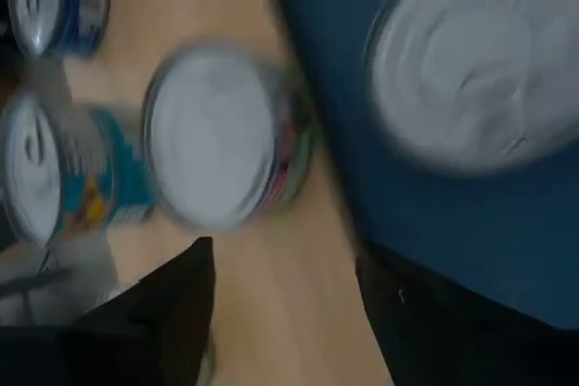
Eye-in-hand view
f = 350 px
Input: Suppose the image is cut down the middle and the two halves trade places. Would the part of the teal-labelled tin at (56, 166) then sit in the left-hand half?
Output: no
Input: In a vertically flipped version of this photo, is the teal-labelled tin at (56, 166) on the right or left?
Output: left
